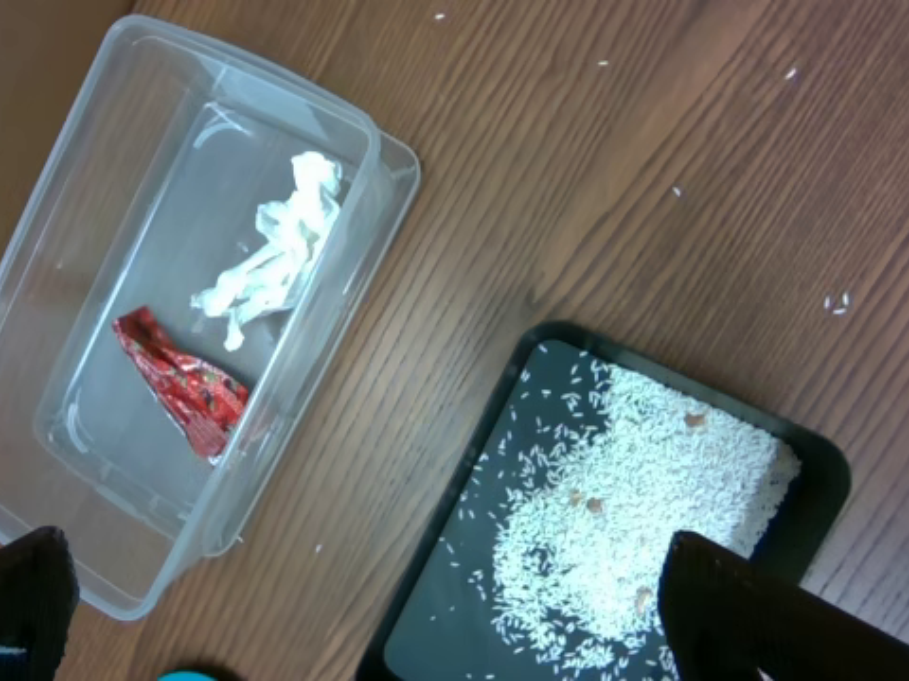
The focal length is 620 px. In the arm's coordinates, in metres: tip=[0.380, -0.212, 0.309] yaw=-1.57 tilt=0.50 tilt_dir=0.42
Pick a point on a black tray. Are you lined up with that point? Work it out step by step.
Black tray: pixel (817, 492)
Going straight down, the gripper lands at: (471, 402)
Error right in the image ≈ 0.195 m
Error up in the image ≈ -0.045 m
Image right, in the arm's axes = (cos(yaw), sin(yaw)) = (cos(-1.57), sin(-1.57)) = (0.001, -1.000)
Image up, in the arm's axes = (-sin(yaw), cos(yaw)) = (1.000, 0.001)
Move = error right × image right + error up × image up = 0.195 × (0.001, -1.000) + (-0.045) × (1.000, 0.001) = (-0.045, -0.195) m
Target = tip + move = (0.380, -0.212) + (-0.045, -0.195) = (0.335, -0.407) m
Distance to move = √((-0.045)² + (-0.195)²) = 0.200 m
Lined up (within 0.02 m)? 0.200 ≥ 0.02, so no
